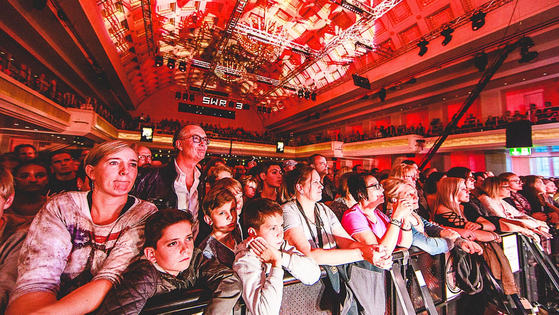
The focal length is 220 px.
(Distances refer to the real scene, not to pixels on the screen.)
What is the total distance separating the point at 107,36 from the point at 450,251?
11.3 meters

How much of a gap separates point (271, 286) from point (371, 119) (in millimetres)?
17227

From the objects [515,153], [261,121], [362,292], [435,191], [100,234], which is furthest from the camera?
[261,121]

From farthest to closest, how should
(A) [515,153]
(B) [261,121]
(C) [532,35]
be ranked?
1. (B) [261,121]
2. (A) [515,153]
3. (C) [532,35]

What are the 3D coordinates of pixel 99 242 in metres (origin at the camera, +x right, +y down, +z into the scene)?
(-0.86, 0.40, 1.07)

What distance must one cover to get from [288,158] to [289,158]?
17.8 inches

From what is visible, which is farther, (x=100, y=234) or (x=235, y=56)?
(x=235, y=56)

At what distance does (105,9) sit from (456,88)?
1520cm

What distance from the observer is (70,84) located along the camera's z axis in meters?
9.96

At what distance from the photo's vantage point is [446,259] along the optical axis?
206cm

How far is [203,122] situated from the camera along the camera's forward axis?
2027cm

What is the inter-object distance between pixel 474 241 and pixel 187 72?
64.2 ft

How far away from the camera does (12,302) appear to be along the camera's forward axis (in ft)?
2.74

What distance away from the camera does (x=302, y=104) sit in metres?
17.0

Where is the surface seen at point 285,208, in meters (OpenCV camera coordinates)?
(0.05, 0.38, 1.70)

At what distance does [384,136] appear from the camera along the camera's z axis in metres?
12.9

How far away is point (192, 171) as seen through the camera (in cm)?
233

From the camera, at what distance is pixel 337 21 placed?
1084 centimetres

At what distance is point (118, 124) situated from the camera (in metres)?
13.3

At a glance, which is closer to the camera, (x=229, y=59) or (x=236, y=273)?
(x=236, y=273)

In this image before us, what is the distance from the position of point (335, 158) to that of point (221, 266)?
14272 millimetres

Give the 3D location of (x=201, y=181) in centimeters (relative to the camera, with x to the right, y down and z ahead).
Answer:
(-84, 26, 243)

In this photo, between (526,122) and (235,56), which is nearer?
(526,122)
